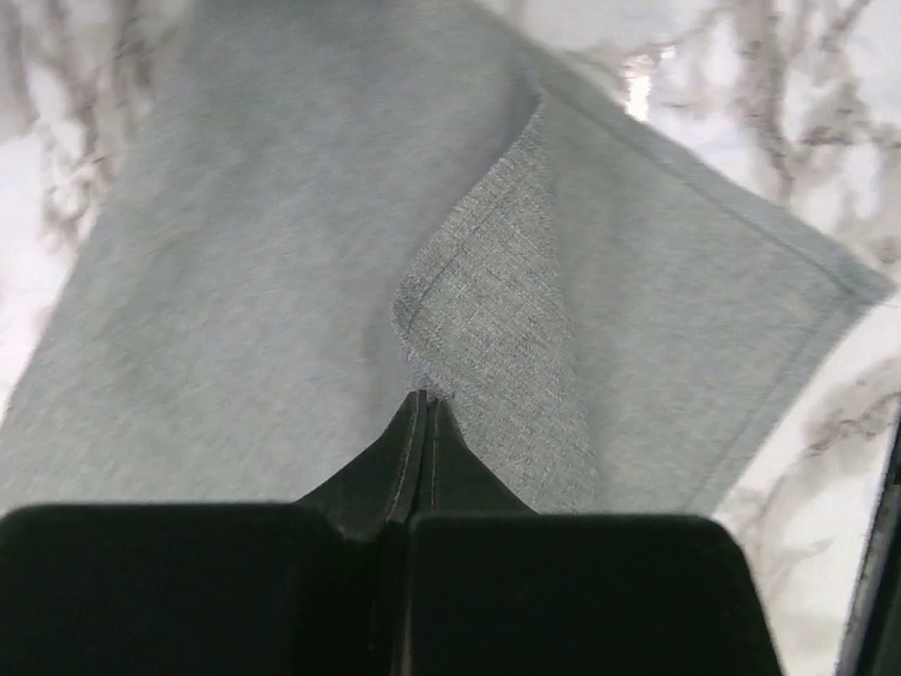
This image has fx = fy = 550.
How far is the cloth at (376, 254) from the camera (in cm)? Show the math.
Actual size ~ 29.0 cm
Opposite edges: (83, 253), (852, 258)
Size in the image = sqrt((852 - 83)**2 + (258 - 253)**2) = 769 px
Depth = focal length * actual size / size in the image = 550 * 29.0 / 769 = 20.7 cm
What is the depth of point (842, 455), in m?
0.218
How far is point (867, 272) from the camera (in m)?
0.207
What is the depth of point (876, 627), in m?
0.230
